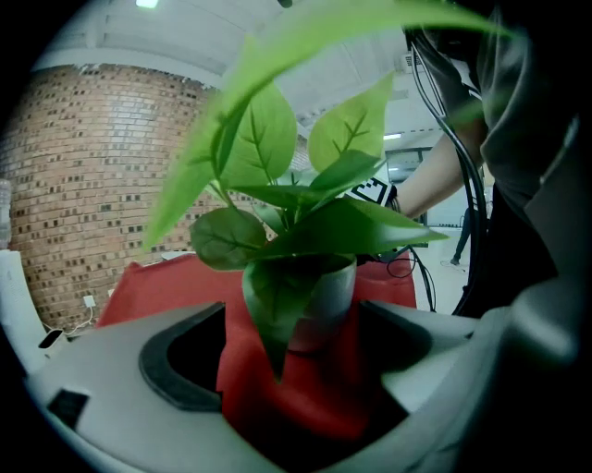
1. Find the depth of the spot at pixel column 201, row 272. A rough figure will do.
13 inches.
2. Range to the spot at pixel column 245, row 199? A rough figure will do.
68 inches.
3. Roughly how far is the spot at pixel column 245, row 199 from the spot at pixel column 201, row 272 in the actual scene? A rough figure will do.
62 inches.
